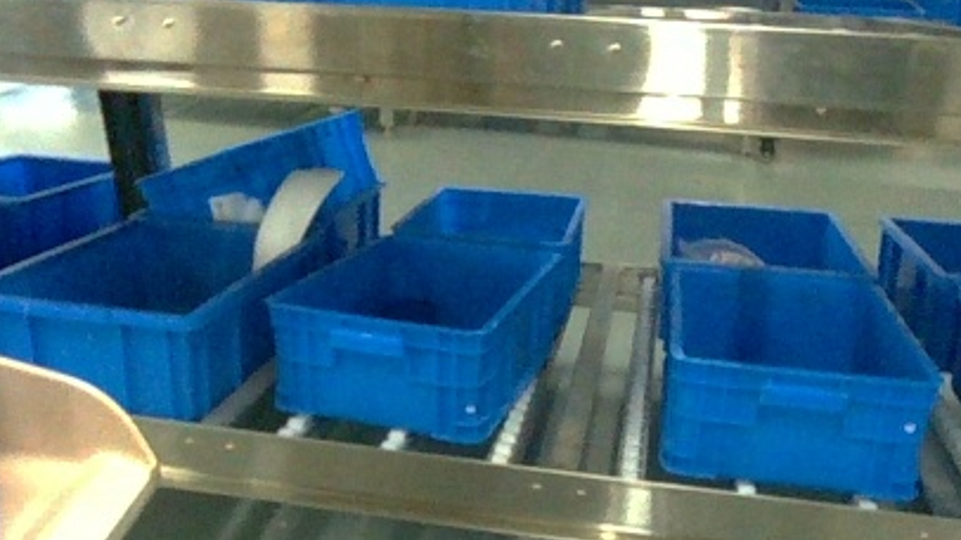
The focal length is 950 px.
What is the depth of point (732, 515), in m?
1.037
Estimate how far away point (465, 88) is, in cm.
92.9
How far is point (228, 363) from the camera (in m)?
1.215
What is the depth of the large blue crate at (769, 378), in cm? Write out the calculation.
Real size ≈ 32.6 cm
Edge pixels: (666, 368), (936, 395)
Size in the image = √((936 − 666)² + (395 − 368)²) = 271 px
Depth = focal length × real size ÷ size in the image = 950 × 32.6 ÷ 271 = 114.3 cm
